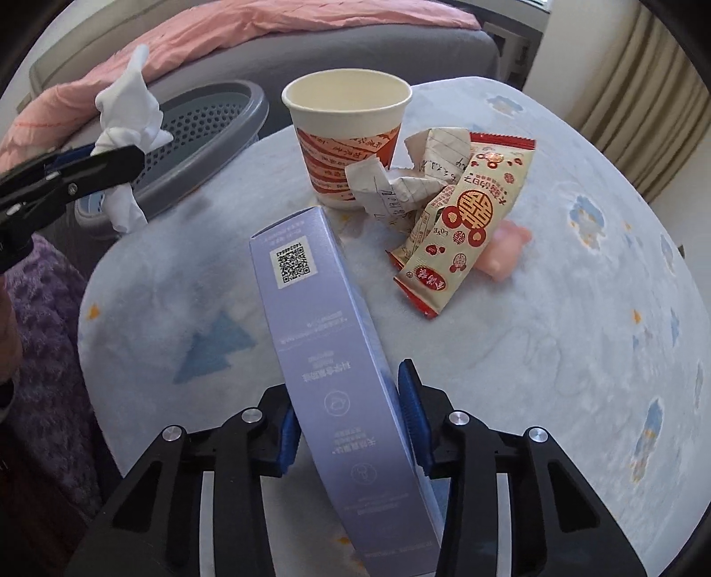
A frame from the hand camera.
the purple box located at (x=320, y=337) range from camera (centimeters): 8.9
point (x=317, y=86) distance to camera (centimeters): 13.4
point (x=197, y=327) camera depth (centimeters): 14.8
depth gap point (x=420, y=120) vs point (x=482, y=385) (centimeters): 9.6
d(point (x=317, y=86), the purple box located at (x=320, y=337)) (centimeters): 15.5
